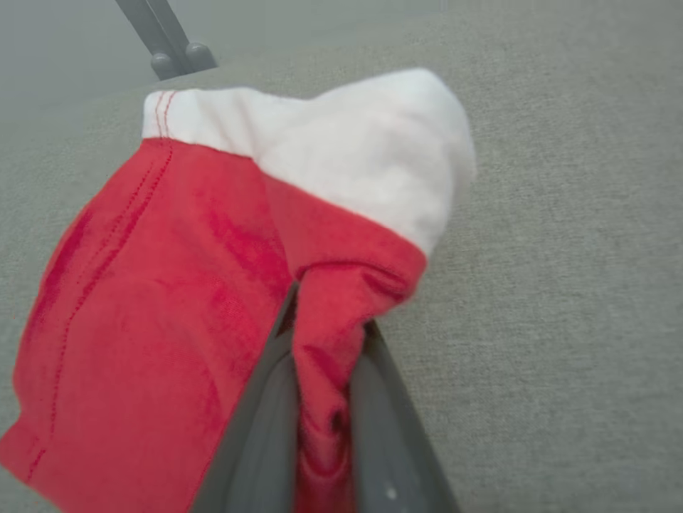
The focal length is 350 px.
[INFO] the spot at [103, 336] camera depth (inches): 4.7
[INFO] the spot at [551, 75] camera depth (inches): 8.5
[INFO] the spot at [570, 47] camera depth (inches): 9.0
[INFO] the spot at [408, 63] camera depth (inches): 9.6
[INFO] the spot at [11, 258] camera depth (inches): 8.3
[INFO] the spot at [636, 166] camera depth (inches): 7.0
